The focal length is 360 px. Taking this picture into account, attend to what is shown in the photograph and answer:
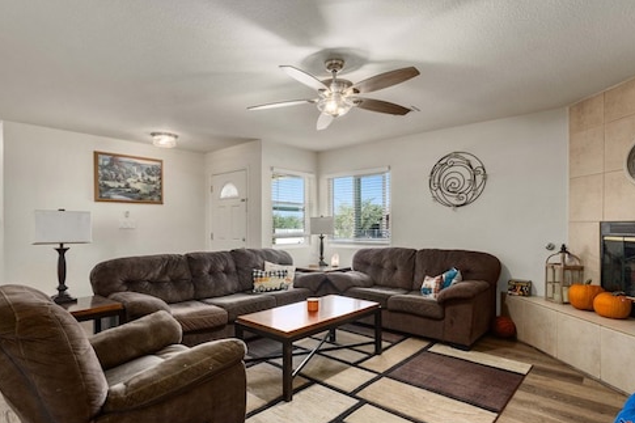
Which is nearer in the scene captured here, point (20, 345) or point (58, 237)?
point (20, 345)

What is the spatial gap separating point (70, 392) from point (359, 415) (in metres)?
1.65

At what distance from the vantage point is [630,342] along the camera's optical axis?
2.60m

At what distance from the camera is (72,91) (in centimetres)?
320

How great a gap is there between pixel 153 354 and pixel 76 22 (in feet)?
6.68

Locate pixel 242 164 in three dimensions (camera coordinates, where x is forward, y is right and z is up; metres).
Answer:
(5.40, -1.13, 0.69)

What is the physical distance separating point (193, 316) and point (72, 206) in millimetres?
2709

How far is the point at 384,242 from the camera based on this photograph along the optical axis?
5.32m

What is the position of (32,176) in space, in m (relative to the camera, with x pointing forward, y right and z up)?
(4.18, -3.39, 0.41)

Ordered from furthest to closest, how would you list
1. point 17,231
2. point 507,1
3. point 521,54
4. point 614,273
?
point 17,231 > point 614,273 > point 521,54 > point 507,1

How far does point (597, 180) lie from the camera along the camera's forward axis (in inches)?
136

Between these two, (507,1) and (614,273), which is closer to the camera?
(507,1)

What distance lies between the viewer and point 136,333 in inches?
81.8

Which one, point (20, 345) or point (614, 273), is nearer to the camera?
point (20, 345)

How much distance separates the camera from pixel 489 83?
3.18 metres

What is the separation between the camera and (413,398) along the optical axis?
244cm

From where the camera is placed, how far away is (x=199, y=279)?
375 cm

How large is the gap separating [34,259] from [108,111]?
200 cm

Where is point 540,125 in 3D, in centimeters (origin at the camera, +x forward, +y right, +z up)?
(403, 241, 92)

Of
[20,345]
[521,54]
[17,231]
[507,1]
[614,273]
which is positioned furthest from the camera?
[17,231]

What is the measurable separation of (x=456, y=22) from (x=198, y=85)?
2071 mm

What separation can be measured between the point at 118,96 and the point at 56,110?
945mm

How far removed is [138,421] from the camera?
55.1 inches
